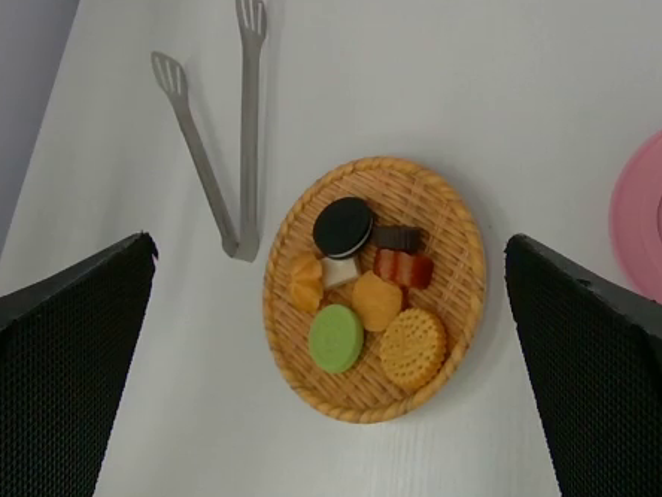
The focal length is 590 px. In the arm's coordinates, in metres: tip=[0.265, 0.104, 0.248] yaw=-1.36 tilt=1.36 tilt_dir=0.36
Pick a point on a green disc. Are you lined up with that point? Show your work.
Green disc: pixel (334, 341)
Going straight down, the gripper lands at: (579, 347)
Gap right in the picture: about -0.152 m
Gap up in the picture: about 0.015 m
Picture right, in the arm's axes = (cos(yaw), sin(yaw)) = (cos(-1.36), sin(-1.36)) = (0.209, -0.978)
Picture up, in the arm's axes = (-sin(yaw), cos(yaw)) = (0.978, 0.209)
Move = gap right * picture right + gap up * picture up = -0.152 * (0.209, -0.978) + 0.015 * (0.978, 0.209) = (-0.017, 0.152) m
New position = tip + move = (0.265, 0.104) + (-0.017, 0.152) = (0.248, 0.256) m
Length of the move = sqrt((-0.017)^2 + 0.152^2) = 0.153 m
Lined up (within 0.02 m)? 0.153 >= 0.02, so no
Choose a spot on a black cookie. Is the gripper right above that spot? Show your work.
Black cookie: pixel (345, 224)
Going straight down, the gripper lands at: (579, 347)
Gap right in the picture: about -0.136 m
Gap up in the picture: about 0.091 m
Picture right, in the arm's axes = (cos(yaw), sin(yaw)) = (cos(-1.36), sin(-1.36)) = (0.209, -0.978)
Picture up, in the arm's axes = (-sin(yaw), cos(yaw)) = (0.978, 0.209)
Move = gap right * picture right + gap up * picture up = -0.136 * (0.209, -0.978) + 0.091 * (0.978, 0.209) = (0.061, 0.152) m
New position = tip + move = (0.265, 0.104) + (0.061, 0.152) = (0.326, 0.256) m
Length of the move = sqrt(0.061^2 + 0.152^2) = 0.164 m
Lined up (within 0.02 m)? 0.164 >= 0.02, so no
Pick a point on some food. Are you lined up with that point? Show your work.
Food: pixel (415, 338)
Going straight down, the gripper lands at: (579, 347)
Gap right in the picture: about -0.089 m
Gap up in the picture: about 0.011 m
Picture right, in the arm's axes = (cos(yaw), sin(yaw)) = (cos(-1.36), sin(-1.36)) = (0.209, -0.978)
Picture up, in the arm's axes = (-sin(yaw), cos(yaw)) = (0.978, 0.209)
Move = gap right * picture right + gap up * picture up = -0.089 * (0.209, -0.978) + 0.011 * (0.978, 0.209) = (-0.008, 0.089) m
New position = tip + move = (0.265, 0.104) + (-0.008, 0.089) = (0.257, 0.193) m
Length of the move = sqrt((-0.008)^2 + 0.089^2) = 0.089 m
Lined up (within 0.02 m)? 0.089 >= 0.02, so no
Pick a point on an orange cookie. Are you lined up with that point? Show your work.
Orange cookie: pixel (304, 266)
Going straight down, the gripper lands at: (579, 347)
Gap right in the picture: about -0.171 m
Gap up in the picture: about 0.067 m
Picture right, in the arm's axes = (cos(yaw), sin(yaw)) = (cos(-1.36), sin(-1.36)) = (0.209, -0.978)
Picture up, in the arm's axes = (-sin(yaw), cos(yaw)) = (0.978, 0.209)
Move = gap right * picture right + gap up * picture up = -0.171 * (0.209, -0.978) + 0.067 * (0.978, 0.209) = (0.030, 0.181) m
New position = tip + move = (0.265, 0.104) + (0.030, 0.181) = (0.295, 0.285) m
Length of the move = sqrt(0.030^2 + 0.181^2) = 0.183 m
Lined up (within 0.02 m)? 0.183 >= 0.02, so no
